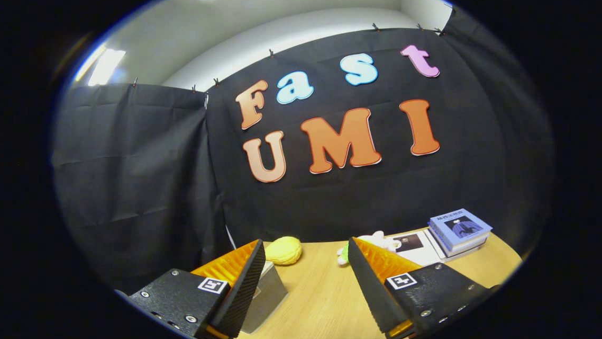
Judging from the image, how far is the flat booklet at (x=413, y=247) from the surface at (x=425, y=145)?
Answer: 52.8 centimetres
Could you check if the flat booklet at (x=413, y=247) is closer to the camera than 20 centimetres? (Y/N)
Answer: N
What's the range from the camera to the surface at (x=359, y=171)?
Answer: 80.2 centimetres
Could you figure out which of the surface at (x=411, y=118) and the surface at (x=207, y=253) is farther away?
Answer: the surface at (x=207, y=253)
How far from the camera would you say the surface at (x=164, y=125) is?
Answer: 93.4 centimetres
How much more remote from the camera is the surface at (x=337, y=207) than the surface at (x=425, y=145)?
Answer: 19.1 centimetres
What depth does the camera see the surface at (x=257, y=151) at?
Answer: 104.1 centimetres
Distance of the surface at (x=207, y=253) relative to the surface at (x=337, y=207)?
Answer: 90.2 centimetres
